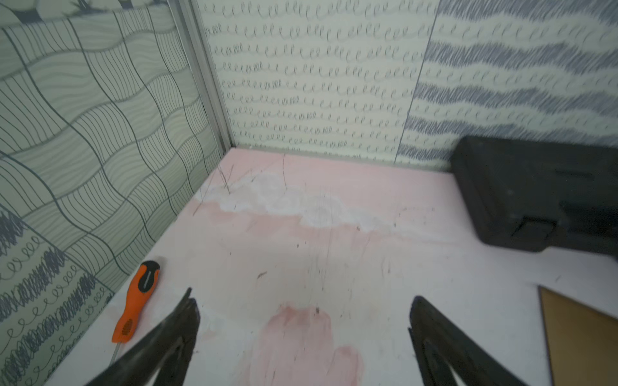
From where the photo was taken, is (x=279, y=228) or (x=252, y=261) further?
(x=279, y=228)

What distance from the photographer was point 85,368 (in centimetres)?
22.5

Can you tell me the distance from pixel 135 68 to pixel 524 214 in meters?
0.544

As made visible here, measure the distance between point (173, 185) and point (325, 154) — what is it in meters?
0.310

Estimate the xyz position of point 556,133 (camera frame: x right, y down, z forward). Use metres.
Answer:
(0.418, -0.085, 0.359)

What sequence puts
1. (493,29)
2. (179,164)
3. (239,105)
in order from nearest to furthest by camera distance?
(493,29) → (179,164) → (239,105)

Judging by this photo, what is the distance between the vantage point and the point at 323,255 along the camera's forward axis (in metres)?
0.303

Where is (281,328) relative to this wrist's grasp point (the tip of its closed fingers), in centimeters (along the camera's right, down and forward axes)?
(-2.6, 9.8, 14.9)

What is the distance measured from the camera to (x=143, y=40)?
1.045 ft

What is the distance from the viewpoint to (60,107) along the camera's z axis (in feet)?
0.780

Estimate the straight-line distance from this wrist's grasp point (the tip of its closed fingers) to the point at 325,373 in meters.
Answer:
0.172

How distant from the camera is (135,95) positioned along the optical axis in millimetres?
317

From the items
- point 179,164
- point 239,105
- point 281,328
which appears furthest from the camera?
point 239,105

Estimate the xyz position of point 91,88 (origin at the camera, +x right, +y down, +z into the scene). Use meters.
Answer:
(-0.260, -0.113, 0.263)

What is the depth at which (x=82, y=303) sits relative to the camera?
0.283 m

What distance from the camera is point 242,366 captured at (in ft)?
0.726

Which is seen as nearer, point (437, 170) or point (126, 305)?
point (126, 305)

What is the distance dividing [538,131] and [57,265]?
0.711m

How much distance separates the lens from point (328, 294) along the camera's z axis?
0.267 m

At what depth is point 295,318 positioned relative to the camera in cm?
25.0

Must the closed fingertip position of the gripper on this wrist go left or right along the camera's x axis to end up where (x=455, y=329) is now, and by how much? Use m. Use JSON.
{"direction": "right", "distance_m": 0.051}

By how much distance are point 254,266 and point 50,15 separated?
1.105 ft

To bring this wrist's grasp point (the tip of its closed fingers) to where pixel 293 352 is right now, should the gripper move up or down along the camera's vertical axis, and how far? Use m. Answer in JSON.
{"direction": "down", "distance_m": 0.111}

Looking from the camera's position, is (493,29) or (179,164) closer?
(493,29)

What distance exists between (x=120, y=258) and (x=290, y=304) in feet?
0.880

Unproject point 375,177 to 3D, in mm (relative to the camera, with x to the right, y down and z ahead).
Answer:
(134, -18, 412)

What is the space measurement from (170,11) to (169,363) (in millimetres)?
468
